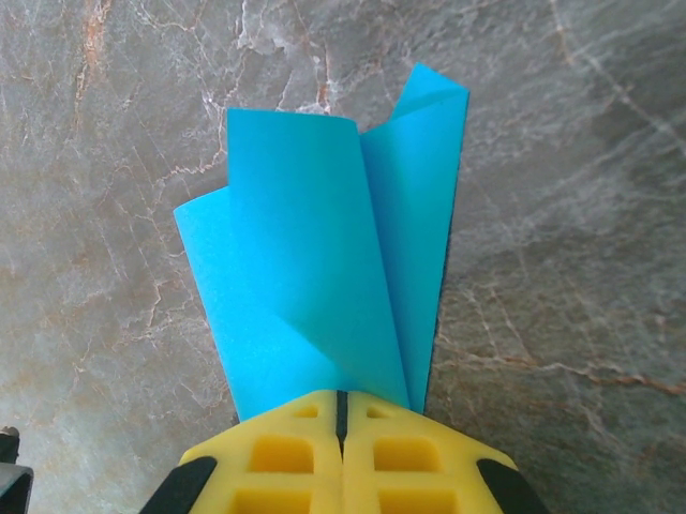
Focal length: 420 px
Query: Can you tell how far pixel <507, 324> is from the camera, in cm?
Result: about 6.7 cm
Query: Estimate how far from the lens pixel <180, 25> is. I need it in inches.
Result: about 3.7 in
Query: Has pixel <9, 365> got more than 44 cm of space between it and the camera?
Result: no
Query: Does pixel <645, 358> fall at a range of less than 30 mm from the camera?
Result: no
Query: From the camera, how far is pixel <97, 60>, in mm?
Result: about 118 mm
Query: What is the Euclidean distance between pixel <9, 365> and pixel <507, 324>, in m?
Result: about 0.331 m
